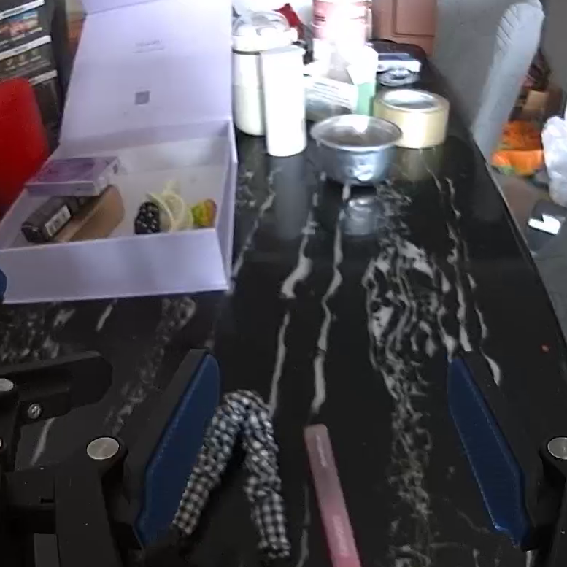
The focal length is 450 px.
Going sideways from the left border of the picture to the black-and-white gingham scrunchie seen at (x=243, y=414), would the path cross the tape roll seen at (x=422, y=114)'s horizontal position?
Answer: No.
Suppose someone exchanges the positions of the black-and-white gingham scrunchie seen at (x=243, y=414) and the tape roll seen at (x=422, y=114); where would the black-and-white gingham scrunchie seen at (x=243, y=414) sit relative to the tape roll seen at (x=422, y=114) in the photo, left or right?
Answer: Right.
